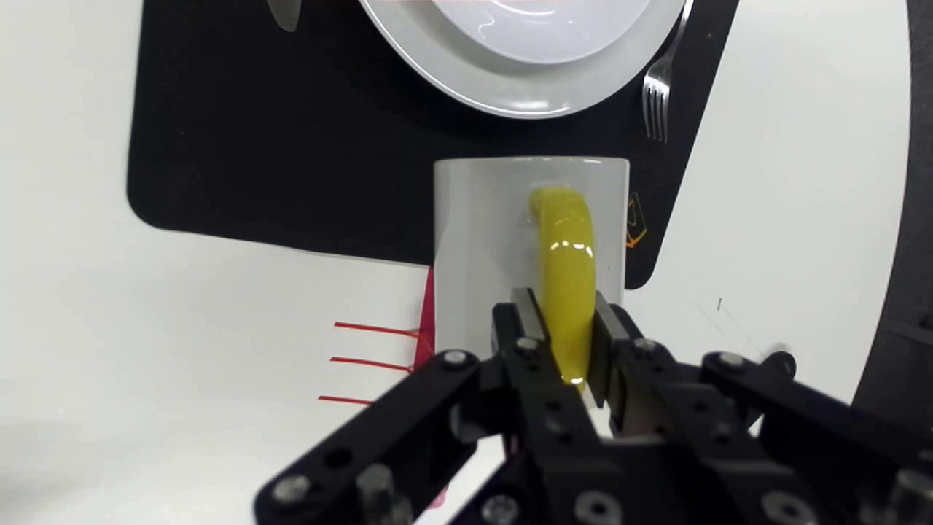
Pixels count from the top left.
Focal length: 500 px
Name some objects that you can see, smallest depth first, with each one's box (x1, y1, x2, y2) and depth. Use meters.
1. black placemat: [128, 0, 738, 289], 0.284 m
2. white round plate: [360, 0, 683, 119], 0.287 m
3. silver fork: [642, 0, 693, 143], 0.364 m

